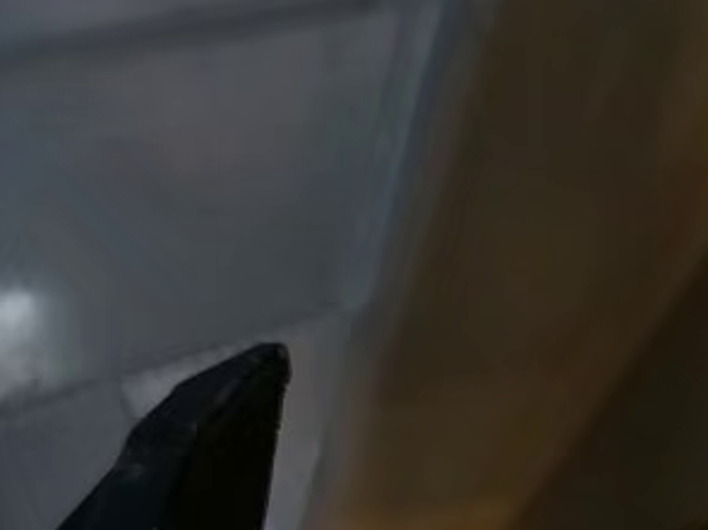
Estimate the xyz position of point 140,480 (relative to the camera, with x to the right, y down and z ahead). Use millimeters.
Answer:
(-17, 18, 82)

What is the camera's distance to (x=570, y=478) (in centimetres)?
13.1

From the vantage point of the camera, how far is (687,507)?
0.384 feet

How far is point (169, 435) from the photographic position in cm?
8.7

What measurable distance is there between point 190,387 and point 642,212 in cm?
4.9

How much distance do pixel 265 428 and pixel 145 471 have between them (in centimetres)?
2.0

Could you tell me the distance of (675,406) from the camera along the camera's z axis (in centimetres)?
10.8

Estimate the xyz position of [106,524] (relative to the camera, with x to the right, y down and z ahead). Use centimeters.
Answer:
(-1.9, 2.0, 7.7)

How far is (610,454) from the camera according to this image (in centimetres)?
12.2

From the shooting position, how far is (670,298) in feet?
0.321

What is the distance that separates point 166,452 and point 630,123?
2.18 inches

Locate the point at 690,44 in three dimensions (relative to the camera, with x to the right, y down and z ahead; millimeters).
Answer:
(30, -20, 83)

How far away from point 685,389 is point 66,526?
66 mm

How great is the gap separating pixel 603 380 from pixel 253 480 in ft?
0.144

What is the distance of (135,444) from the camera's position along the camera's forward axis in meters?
0.088

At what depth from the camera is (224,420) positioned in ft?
0.296

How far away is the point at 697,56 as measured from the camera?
0.082m
